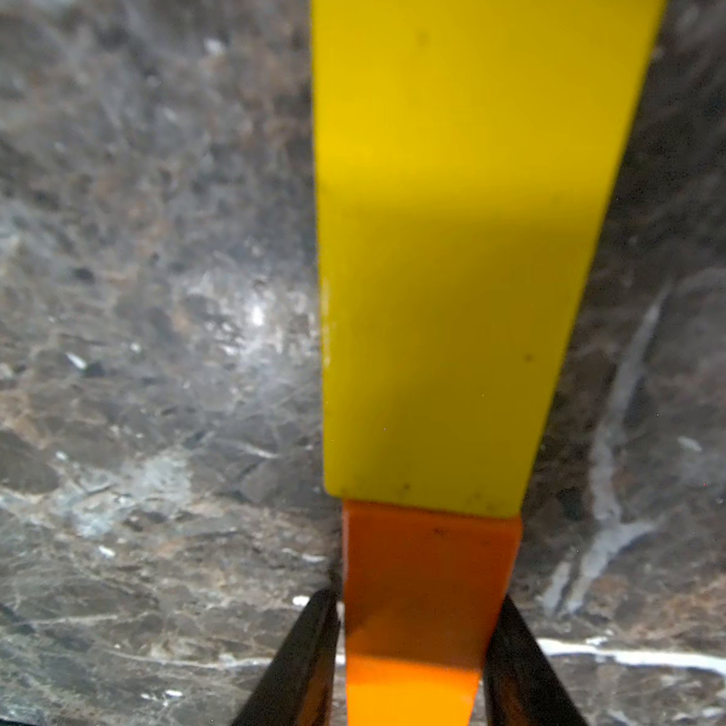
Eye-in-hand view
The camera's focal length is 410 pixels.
For the gripper to line up with the orange bar seen at (430,563), what vertical move in the gripper frame is needed? A rough figure will do.
3 centimeters up
